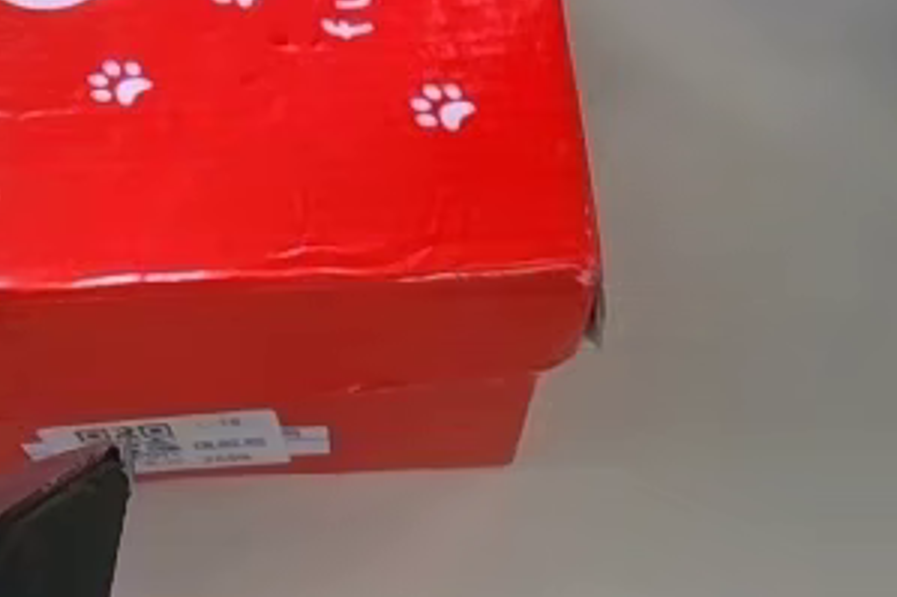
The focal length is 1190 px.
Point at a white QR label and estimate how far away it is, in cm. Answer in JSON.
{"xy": [229, 439], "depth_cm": 23.2}
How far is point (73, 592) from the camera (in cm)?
9.2
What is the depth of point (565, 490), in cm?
25.0
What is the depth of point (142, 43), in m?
0.202
